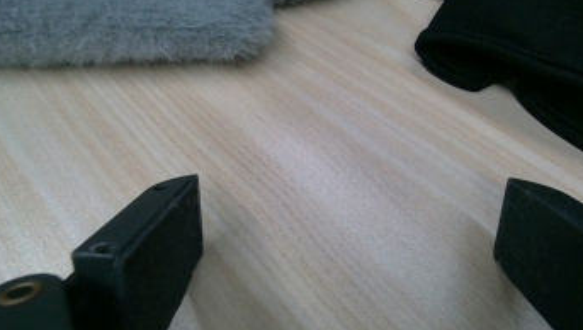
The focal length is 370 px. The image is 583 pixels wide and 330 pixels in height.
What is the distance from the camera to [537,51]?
111 millimetres

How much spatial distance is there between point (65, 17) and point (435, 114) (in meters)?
0.133

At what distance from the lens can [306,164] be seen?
0.117m

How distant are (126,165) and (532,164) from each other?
0.423 ft

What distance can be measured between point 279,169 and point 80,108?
0.244ft

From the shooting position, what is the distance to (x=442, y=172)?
4.45 inches

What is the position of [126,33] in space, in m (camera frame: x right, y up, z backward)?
(-0.058, 0.046, -0.133)

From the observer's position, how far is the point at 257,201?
11.2cm

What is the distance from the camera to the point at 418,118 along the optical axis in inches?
4.85

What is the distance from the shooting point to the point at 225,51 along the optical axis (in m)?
0.135

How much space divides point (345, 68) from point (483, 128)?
0.052 metres

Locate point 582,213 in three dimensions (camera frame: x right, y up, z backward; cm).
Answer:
(5.4, -0.9, -6.5)

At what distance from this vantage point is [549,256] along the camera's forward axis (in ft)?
0.222

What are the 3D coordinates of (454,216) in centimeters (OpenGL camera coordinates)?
(4.8, -1.5, -10.6)

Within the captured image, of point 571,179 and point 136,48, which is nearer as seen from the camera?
point 571,179

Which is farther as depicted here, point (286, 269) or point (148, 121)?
point (148, 121)

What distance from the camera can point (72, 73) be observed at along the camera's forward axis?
0.141 metres

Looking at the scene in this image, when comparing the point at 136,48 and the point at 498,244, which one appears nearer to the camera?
the point at 498,244

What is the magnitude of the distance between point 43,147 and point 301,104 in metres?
0.086

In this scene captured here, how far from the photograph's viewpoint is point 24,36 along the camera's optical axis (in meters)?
0.134

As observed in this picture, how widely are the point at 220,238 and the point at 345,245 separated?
0.118 ft
